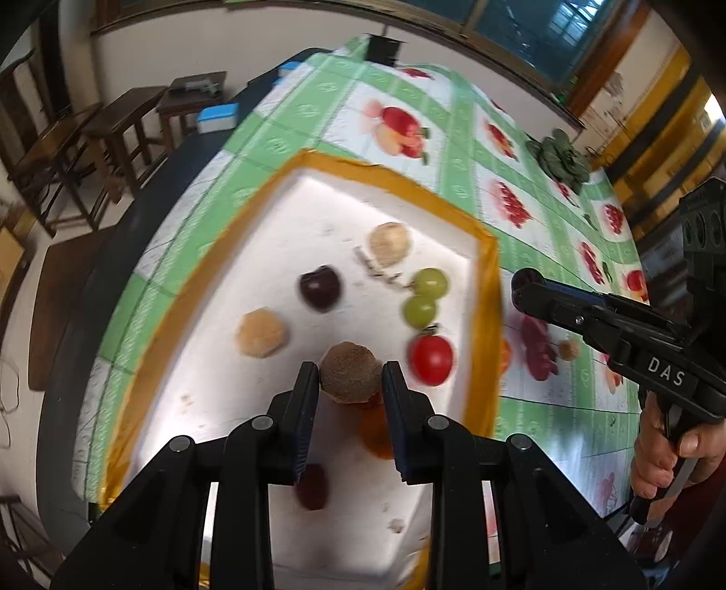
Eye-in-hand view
Input: Using a depth slice that isolates whichever of the rough brown round fruit located at x=350, y=379 and the red tomato located at x=431, y=359 is nearer, would the slice contain the red tomato located at x=431, y=359?
Output: no
Input: Subtracting the camera distance of the rough brown round fruit located at x=350, y=379 from that of the dark cherry located at x=319, y=288, is the result positive or negative?
Output: positive
Input: When swapping the dark cherry located at x=319, y=288 and the red tomato located at x=431, y=359, which object travels toward the right of the frame: the red tomato located at x=431, y=359 or the dark cherry located at x=319, y=288?
Output: the dark cherry
